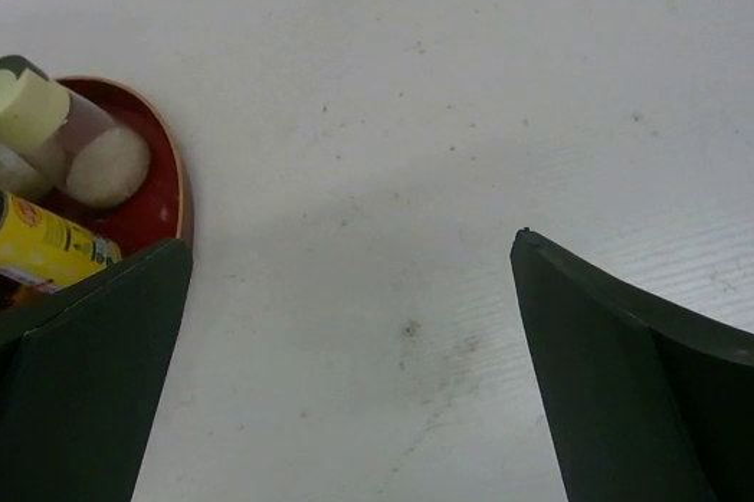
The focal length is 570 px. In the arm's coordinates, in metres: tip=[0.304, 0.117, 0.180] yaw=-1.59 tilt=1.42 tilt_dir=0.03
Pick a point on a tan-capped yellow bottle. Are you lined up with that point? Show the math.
Tan-capped yellow bottle: at (28, 245)
Spot straight below the gripper: (463, 370)
Gap right in the image ≈ -0.202 m
Gap up in the image ≈ 0.059 m
Image right, in the arm's axes = (cos(yaw), sin(yaw)) = (cos(-1.59), sin(-1.59)) = (-0.019, -1.000)
Image up, in the arm's axes = (-sin(yaw), cos(yaw)) = (1.000, -0.019)
Move = gap right · image right + gap up · image up = -0.202 · (-0.019, -1.000) + 0.059 · (1.000, -0.019) = (0.063, 0.201) m
Target = tip + move = (0.304, 0.117) + (0.063, 0.201) = (0.367, 0.318) m
Length of the move = √(0.063² + 0.201²) = 0.211 m
Lined up (within 0.02 m)? 0.211 ≥ 0.02, so no
